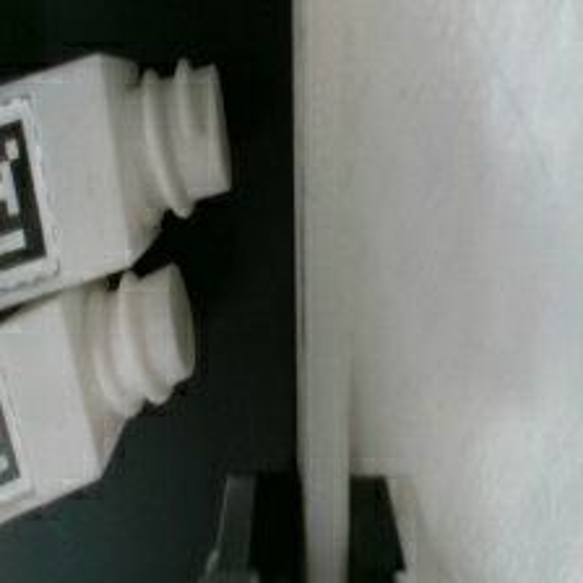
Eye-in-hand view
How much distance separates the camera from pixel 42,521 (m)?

0.149 metres.

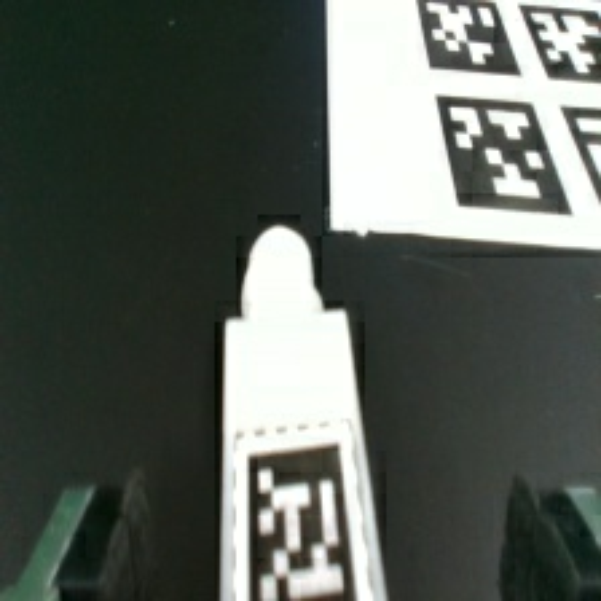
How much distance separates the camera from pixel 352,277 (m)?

0.153 metres.

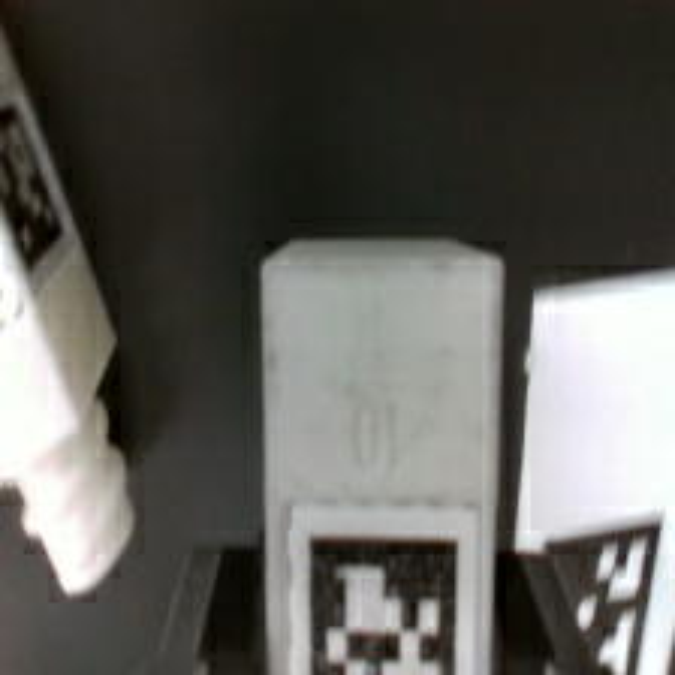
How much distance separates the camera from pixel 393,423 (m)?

0.068 metres.

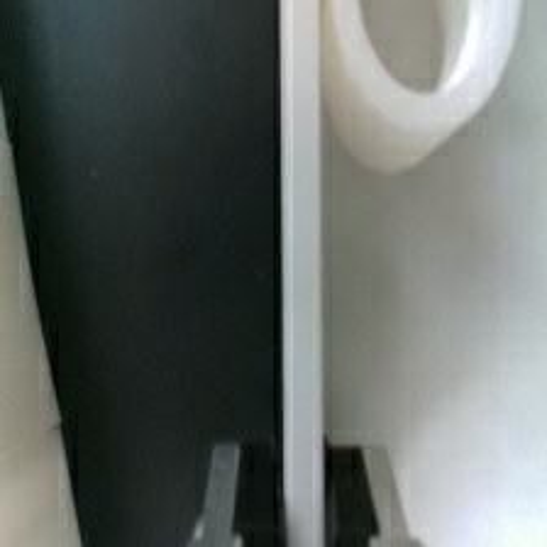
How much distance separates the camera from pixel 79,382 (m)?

0.116 metres.

